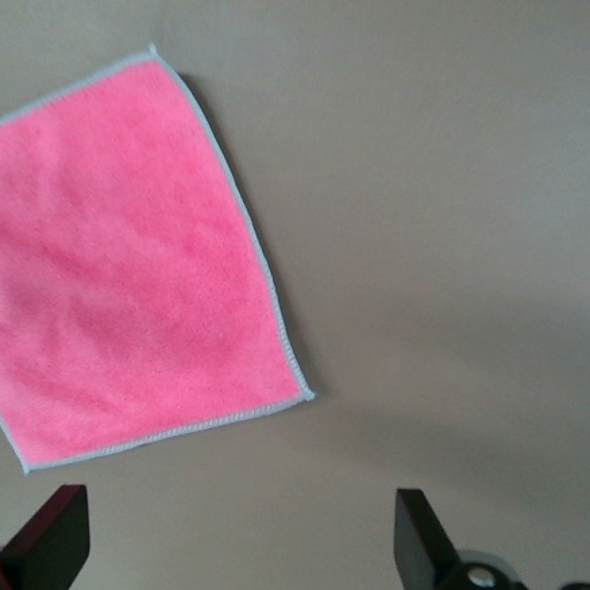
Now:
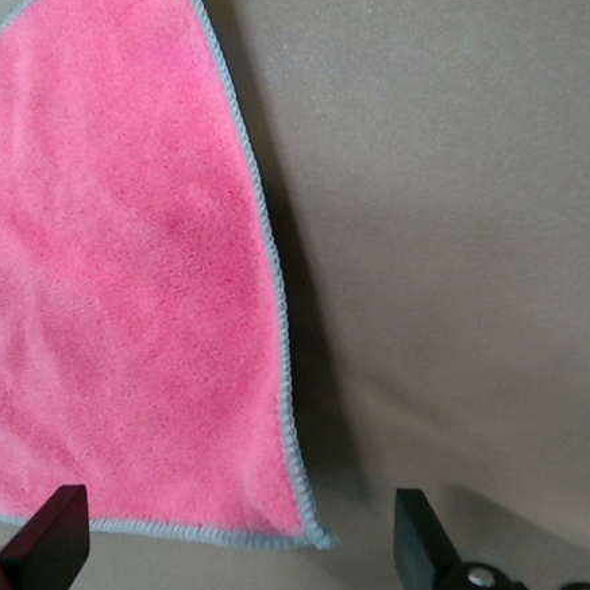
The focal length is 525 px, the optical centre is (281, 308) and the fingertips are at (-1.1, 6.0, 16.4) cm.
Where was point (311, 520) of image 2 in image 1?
[304, 387]
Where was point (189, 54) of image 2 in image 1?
[194, 149]
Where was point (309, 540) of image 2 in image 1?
[303, 398]
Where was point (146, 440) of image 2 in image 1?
[174, 379]
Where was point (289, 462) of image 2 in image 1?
[290, 362]
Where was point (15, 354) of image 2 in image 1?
[50, 344]
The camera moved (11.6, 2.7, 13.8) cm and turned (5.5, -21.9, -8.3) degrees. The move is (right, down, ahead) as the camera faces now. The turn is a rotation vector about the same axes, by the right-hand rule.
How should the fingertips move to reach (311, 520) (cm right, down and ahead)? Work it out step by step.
Match in image 1: (304, 387)
Lens distortion: small
With the camera's turn undone = (304, 387) rotated by (-5.5, 21.9, 8.3) degrees = (504, 468)
Parallax in x = 504 - 311 = 193 px
Pixels from centre = 504 - 281 = 223 px
Depth = (focal length * move right - pixels from centre * move ahead) / parallax = (525 * 11.6 - 223 * 13.8) / 193 = (6090 - 3077.4) / 193 = 3012.6 / 193 = 15.6 cm
Right of the camera = (x - centre x) * depth / focal length = (311 - 281) * 15.6 / 525 = 0.9 cm
Down from the camera = (y - centre y) * depth / focal length = (520 - 308) * 15.6 / 525 = 6.3 cm
Offset = (right, down, depth) - fingertips = (0.9, 6.3, 15.6) - (-1.1, 6.0, 16.4) = (2.0, 0.3, -0.8) cm
Between the fingers? yes
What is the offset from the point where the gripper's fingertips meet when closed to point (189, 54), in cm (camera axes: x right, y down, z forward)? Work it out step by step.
Match in image 1: (194, 149)
Lens distortion: small
With the camera's turn undone = (194, 149) rotated by (-5.5, 21.9, 8.3) degrees = (417, 205)
Parallax in x = 417 - 189 = 228 px
Pixels from centre = 417 - 281 = 136 px
Depth = (focal length * move right - pixels from centre * move ahead) / parallax = (525 * 11.6 - 136 * 13.8) / 228 = (6090 - 1876.8) / 228 = 4213.2 / 228 = 18.5 cm
Right of the camera = (x - centre x) * depth / focal length = (189 - 281) * 18.5 / 525 = -3.2 cm
Down from the camera = (y - centre y) * depth / focal length = (54 - 308) * 18.5 / 525 = -9.0 cm
Offset = (right, down, depth) - fingertips = (-3.2, -9.0, 18.5) - (-1.1, 6.0, 16.4) = (-2.1, -15.0, 2.1) cm
Between the fingers? no
